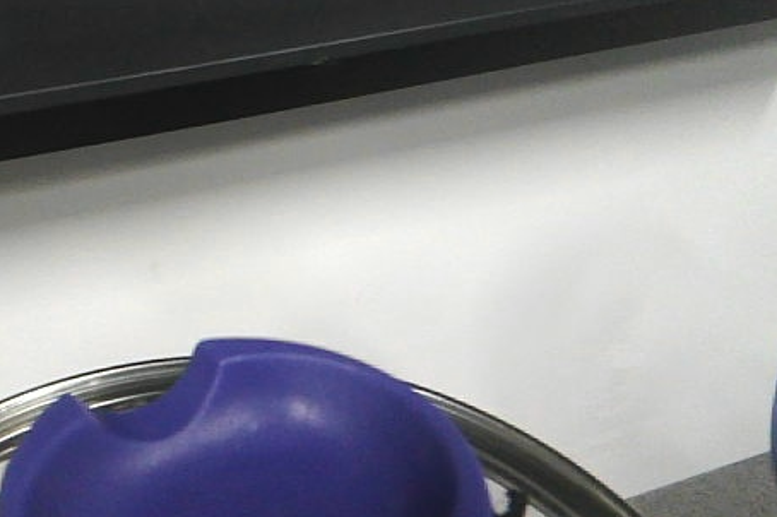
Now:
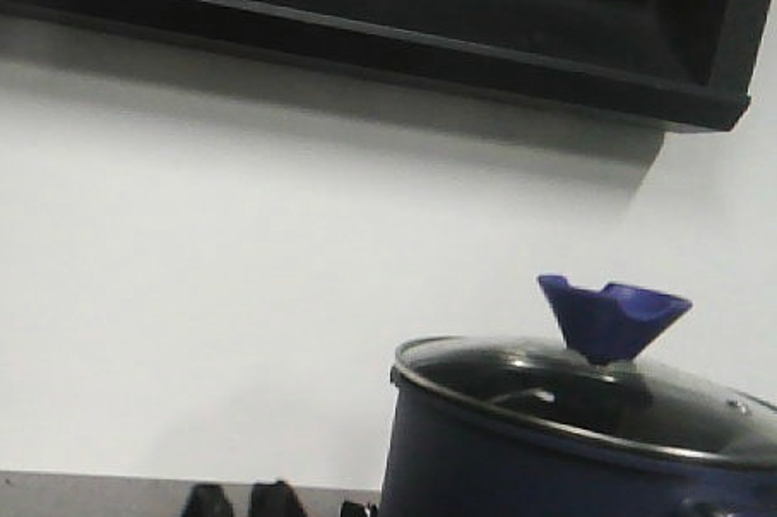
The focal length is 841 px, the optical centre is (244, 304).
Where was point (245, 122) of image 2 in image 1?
[251, 183]
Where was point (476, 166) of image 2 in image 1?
[580, 129]
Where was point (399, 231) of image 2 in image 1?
[489, 249]
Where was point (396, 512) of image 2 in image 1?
out of view
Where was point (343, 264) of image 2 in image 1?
[422, 315]
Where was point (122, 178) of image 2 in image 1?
[101, 318]
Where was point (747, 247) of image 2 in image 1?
out of view
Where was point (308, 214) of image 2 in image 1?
[365, 271]
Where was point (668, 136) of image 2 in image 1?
out of view
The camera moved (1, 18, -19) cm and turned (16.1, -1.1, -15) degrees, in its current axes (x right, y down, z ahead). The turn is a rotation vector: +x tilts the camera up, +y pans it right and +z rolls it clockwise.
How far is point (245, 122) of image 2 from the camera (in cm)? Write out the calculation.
Same point in image 1: (251, 183)
Lens distortion: small
With the camera's turn undone = (251, 183) rotated by (-16.1, 1.1, 15) degrees = (267, 426)
Parallax in y = 426 − 122 = 304 px
Pixels from centre = 426 − 304 = 122 px
Depth = (focal length × move down − pixels from centre × move ahead) / parallax = (841 × 18 − 122 × (-19)) / 304 = (15138 − (-2318)) / 304 = 17456 / 304 = 57.4 cm
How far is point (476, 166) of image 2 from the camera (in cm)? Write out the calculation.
Same point in image 1: (580, 129)
Lens distortion: small
With the camera's turn undone = (580, 129) rotated by (-16.1, 1.1, 15) degrees = (601, 460)
Parallax in y = 460 − 166 = 294 px
Pixels from centre = 460 − 304 = 156 px
Depth = (focal length × move down − pixels from centre × move ahead) / parallax = (841 × 18 − 156 × (-19)) / 294 = (15138 − (-2964)) / 294 = 18102 / 294 = 61.6 cm
